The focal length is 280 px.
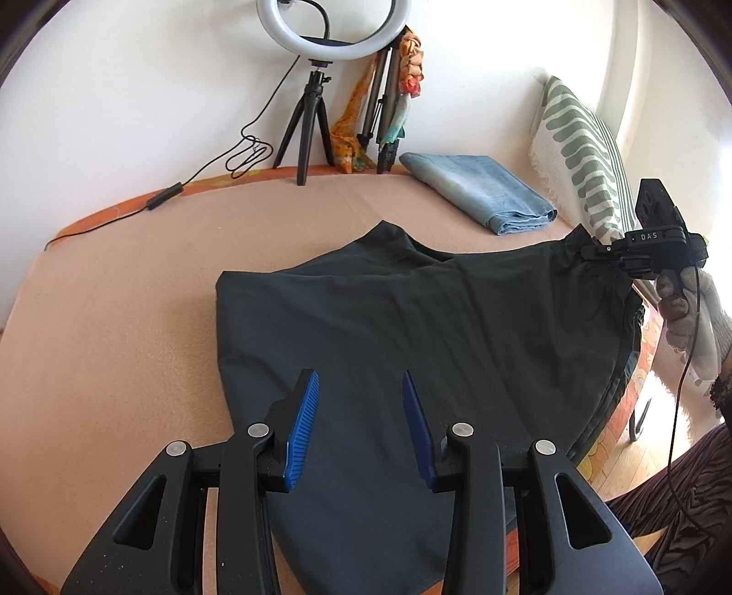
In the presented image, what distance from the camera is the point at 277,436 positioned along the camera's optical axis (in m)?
0.072

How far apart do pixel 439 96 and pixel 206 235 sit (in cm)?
59.1

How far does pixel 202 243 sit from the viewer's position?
0.921 feet

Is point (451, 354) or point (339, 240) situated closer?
point (451, 354)

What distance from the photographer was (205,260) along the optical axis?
0.259m

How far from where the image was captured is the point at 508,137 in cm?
65.4

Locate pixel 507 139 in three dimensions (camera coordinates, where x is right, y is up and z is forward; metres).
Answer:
(0.436, 0.492, 0.661)

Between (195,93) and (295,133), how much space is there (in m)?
0.202

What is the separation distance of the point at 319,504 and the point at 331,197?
37.7 cm

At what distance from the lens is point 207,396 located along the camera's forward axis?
0.538ft

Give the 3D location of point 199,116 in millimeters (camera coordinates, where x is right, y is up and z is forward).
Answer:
(-272, 315, 338)

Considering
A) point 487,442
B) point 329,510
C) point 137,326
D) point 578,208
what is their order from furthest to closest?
point 578,208
point 137,326
point 329,510
point 487,442

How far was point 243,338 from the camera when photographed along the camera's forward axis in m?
0.180

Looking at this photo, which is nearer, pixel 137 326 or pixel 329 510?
pixel 329 510

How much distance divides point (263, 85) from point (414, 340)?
46.7cm

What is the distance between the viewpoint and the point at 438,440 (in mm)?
70

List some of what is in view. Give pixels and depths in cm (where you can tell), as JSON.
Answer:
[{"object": "bed", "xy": [114, 284]}, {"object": "dark pants", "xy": [389, 320], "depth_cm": 21.0}]

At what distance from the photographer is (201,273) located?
0.247m
